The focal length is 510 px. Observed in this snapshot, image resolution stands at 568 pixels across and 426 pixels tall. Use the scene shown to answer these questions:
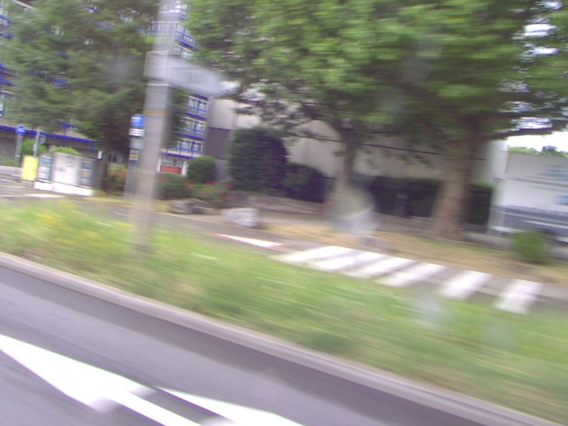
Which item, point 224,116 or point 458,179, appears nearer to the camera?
point 458,179

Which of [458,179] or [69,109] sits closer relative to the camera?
[458,179]

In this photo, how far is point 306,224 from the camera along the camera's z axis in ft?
51.2

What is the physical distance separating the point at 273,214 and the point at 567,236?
9.30 metres

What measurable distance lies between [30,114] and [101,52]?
415 cm

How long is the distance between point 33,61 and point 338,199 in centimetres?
1197

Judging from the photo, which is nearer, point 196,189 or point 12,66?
point 12,66

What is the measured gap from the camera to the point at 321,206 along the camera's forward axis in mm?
19644

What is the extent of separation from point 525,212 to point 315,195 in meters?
12.1

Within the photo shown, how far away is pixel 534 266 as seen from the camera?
11.2 m

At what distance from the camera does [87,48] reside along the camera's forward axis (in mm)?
19091

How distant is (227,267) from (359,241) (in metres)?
6.42

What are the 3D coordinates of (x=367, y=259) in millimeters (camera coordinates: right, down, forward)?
(1692, 904, 10441)

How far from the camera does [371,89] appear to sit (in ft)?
38.5

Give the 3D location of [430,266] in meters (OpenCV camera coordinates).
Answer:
(2.94, 1.03, 10.36)

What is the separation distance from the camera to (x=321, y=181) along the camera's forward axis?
23.4 m

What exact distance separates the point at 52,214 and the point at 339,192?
1339 cm

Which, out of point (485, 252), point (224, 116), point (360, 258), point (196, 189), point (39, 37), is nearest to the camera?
point (360, 258)

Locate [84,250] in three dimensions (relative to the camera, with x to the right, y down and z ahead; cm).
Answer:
(-277, 51, 705)

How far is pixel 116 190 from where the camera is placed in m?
21.8

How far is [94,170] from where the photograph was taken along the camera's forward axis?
18.1 metres

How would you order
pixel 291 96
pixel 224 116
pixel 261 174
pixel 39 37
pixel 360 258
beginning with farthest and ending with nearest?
1. pixel 224 116
2. pixel 261 174
3. pixel 39 37
4. pixel 291 96
5. pixel 360 258

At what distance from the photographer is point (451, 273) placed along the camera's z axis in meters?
9.92
